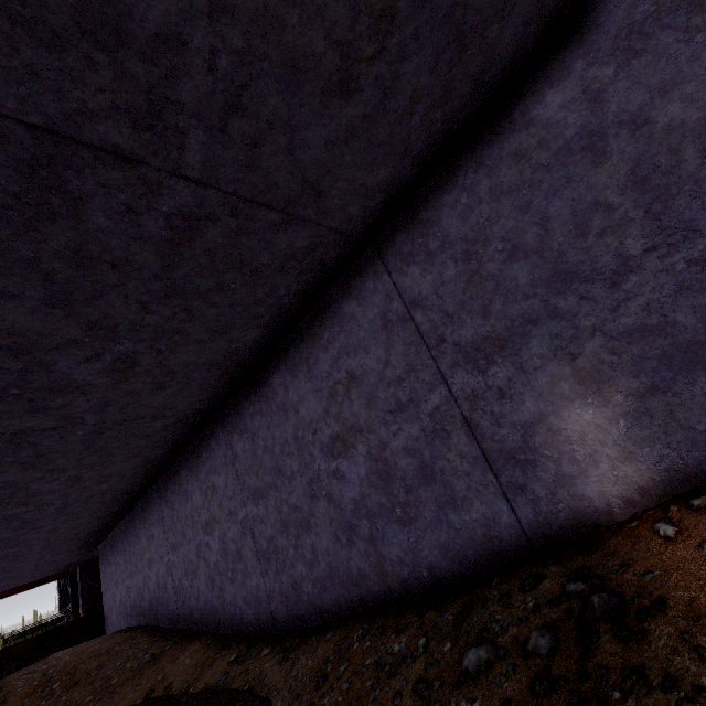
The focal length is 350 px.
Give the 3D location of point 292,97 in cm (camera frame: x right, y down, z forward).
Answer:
(-36, -154, 212)

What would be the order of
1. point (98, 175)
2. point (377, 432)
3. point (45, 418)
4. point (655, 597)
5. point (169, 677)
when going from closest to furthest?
point (655, 597)
point (98, 175)
point (377, 432)
point (45, 418)
point (169, 677)

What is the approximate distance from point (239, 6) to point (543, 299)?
2.40 meters

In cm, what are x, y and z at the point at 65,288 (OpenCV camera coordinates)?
(-220, -49, 270)

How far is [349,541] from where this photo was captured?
3.80m

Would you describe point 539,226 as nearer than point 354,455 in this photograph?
Yes

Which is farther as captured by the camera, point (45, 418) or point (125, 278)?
point (45, 418)

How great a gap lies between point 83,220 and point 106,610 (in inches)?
603

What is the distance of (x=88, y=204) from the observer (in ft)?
7.29

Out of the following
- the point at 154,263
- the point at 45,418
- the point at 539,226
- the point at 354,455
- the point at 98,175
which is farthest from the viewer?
the point at 45,418

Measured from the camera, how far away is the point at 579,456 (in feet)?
7.55

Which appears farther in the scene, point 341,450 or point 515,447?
point 341,450

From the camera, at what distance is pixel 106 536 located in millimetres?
11984

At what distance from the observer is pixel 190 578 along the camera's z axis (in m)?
6.90

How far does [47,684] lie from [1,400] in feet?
24.2

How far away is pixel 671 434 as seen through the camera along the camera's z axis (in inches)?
78.4

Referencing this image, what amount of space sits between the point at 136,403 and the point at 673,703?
5.30m

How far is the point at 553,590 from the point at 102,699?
7.55 meters

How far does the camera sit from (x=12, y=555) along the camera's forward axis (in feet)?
30.8

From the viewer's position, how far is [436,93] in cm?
244

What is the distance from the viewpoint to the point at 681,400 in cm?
196

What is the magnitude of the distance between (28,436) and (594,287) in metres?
6.14

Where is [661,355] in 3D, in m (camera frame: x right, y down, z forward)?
(1.77, 0.02, 2.02)
